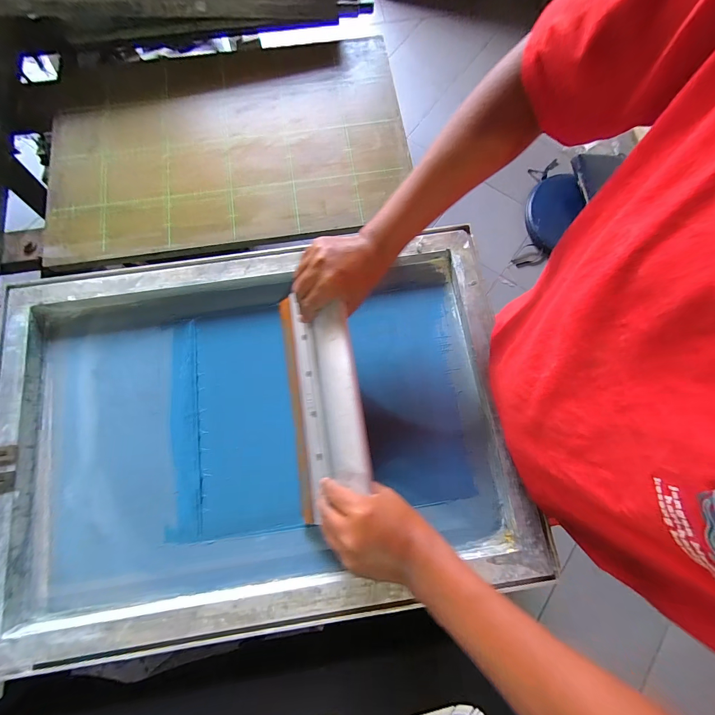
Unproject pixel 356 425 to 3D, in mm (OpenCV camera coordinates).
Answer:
(-1, 73, 336)

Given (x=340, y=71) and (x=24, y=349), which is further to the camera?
(x=340, y=71)

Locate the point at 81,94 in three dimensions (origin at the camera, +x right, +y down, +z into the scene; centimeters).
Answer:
(-59.1, -56.3, 67.6)

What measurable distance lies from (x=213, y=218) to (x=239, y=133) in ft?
0.53

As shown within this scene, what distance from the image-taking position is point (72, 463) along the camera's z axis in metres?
0.42

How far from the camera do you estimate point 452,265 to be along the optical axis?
0.46 m

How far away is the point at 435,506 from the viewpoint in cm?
40.4

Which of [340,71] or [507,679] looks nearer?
[507,679]

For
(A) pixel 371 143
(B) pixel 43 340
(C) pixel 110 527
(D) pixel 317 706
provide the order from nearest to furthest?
1. (D) pixel 317 706
2. (C) pixel 110 527
3. (B) pixel 43 340
4. (A) pixel 371 143

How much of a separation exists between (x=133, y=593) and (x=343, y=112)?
791 millimetres

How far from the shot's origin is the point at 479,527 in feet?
1.32

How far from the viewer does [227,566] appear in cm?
39.1

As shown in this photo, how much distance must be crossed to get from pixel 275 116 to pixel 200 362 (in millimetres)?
446

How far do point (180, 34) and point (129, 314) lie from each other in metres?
0.57

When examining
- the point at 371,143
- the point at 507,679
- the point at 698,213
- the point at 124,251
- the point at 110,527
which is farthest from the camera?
the point at 371,143

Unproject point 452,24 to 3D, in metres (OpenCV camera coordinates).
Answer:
(0.578, -2.024, 1.922)

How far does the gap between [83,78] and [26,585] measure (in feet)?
2.98

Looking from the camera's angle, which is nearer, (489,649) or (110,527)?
(489,649)

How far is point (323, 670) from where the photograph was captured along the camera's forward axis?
1.197 ft

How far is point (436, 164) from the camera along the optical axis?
339 mm

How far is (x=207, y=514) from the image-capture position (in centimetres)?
40.2

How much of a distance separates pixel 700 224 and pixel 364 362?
1.091ft

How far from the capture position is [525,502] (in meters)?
0.39
